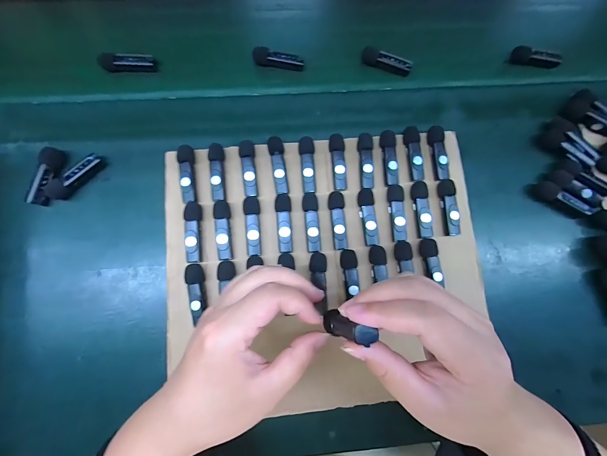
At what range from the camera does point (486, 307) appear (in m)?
0.314

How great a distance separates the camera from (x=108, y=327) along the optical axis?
29.8 cm

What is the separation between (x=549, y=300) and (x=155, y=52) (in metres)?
0.698

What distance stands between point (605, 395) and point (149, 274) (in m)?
0.521

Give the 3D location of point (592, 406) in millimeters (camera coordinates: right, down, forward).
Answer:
(316, 195, 305)

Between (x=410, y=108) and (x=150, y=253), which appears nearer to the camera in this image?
(x=150, y=253)

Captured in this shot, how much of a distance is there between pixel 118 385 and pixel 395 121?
16.75 inches

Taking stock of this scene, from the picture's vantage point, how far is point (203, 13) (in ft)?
1.502

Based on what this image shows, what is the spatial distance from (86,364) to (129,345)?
4.6 cm

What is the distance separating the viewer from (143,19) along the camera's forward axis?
1.555ft

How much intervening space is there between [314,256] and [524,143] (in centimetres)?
30.7

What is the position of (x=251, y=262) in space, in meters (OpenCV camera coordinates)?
(-0.056, 0.037, 0.301)

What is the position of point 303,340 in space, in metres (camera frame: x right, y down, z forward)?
(0.000, 0.078, 0.192)

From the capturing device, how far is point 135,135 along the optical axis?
34.1 cm

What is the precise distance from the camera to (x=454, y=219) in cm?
31.2

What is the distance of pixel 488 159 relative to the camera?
35.1cm

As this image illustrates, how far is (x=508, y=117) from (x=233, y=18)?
434 millimetres

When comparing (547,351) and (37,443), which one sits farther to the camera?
(547,351)

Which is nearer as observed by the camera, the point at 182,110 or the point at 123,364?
the point at 123,364

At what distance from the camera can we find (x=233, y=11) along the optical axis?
44.6 centimetres

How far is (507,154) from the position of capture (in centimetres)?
35.5
